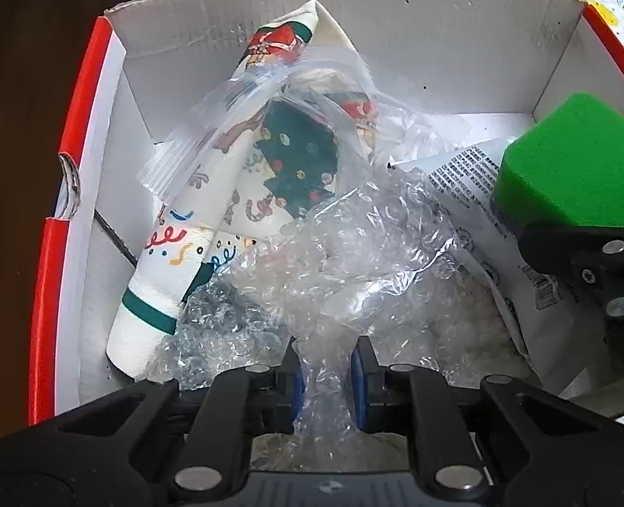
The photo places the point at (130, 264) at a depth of 0.21 m.
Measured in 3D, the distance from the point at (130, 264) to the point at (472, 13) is 0.23 m.
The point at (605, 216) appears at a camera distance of 0.12 m.
